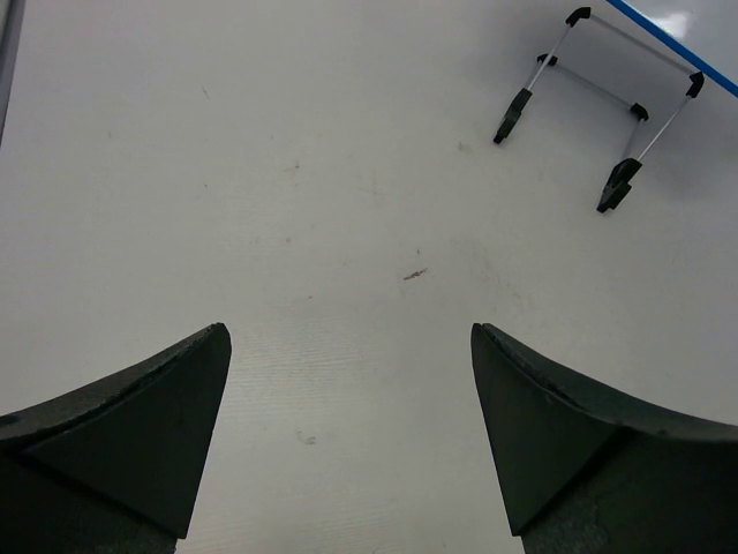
[INFO] camera-to-surface at x=49, y=155 distance: 0.445 metres
[INFO] the surface at x=703, y=92 observed depth: 0.614 metres
[INFO] depth at the surface at x=596, y=459: 0.070 metres
[INFO] Euclidean distance the surface at x=47, y=477 to the surface at x=223, y=110: 0.490 metres
[INFO] 3D distance between the surface at x=166, y=179 and the surface at x=49, y=155: 0.116 metres
[INFO] sensor-to-surface at x=223, y=110 distance: 0.492 metres
[INFO] depth of the surface at x=166, y=179: 0.456 metres
